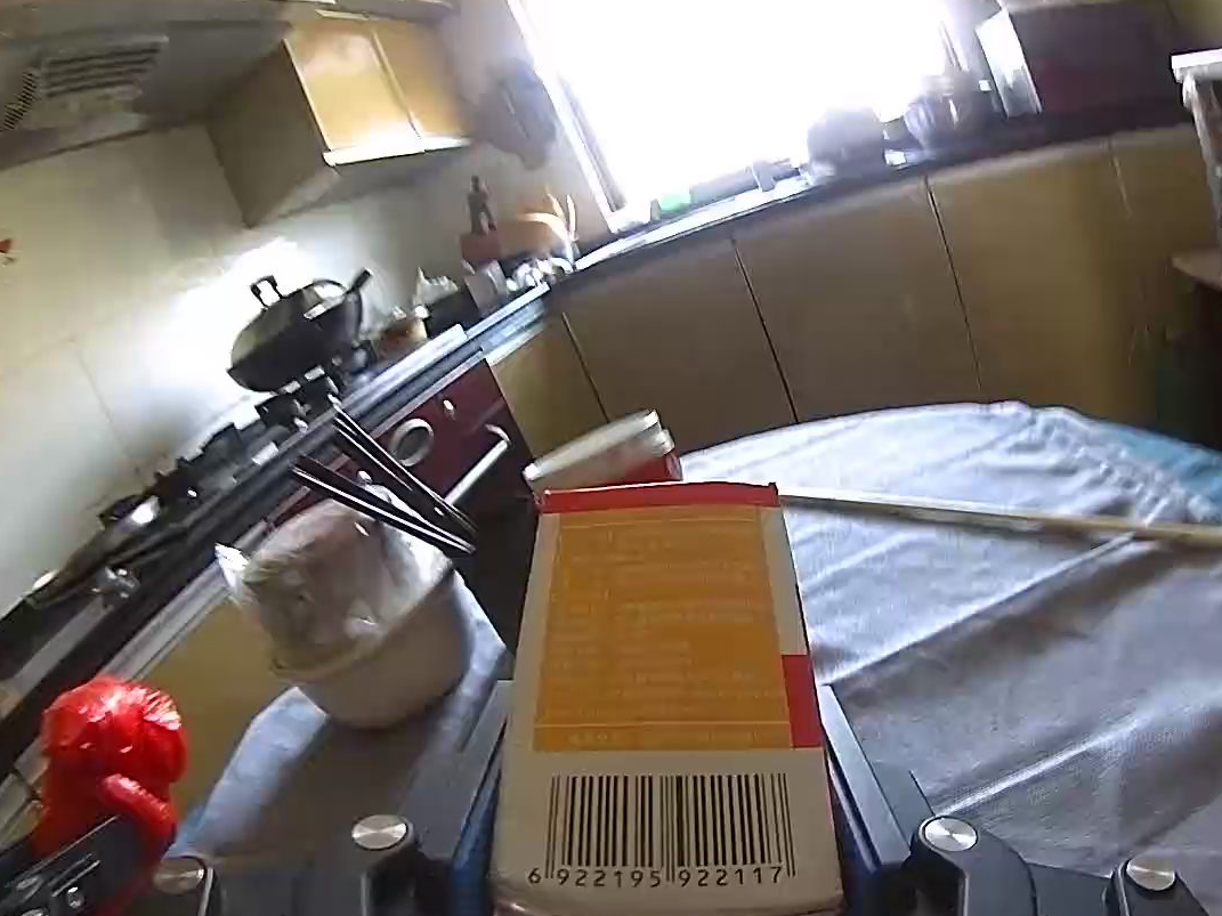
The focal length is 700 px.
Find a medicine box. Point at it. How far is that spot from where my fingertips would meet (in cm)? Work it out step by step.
Where the fingertips would meet: at (660, 709), depth: about 12.9 cm
Medicine box: at (662, 681), depth: about 9.8 cm
Forward = object depth - fingertip depth = 9.8 - 12.9 = -3.1 cm
Right of the fingertips: about 0.0 cm
Down from the fingertips: about -1.3 cm
Straight-line distance = sqrt(forward^2 + right^2 + down^2) = sqrt((-3.1)^2 + 0.0^2 + (-1.3)^2) = 3.4 cm
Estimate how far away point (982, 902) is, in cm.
6.1
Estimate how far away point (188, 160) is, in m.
1.217
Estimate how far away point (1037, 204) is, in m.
1.156
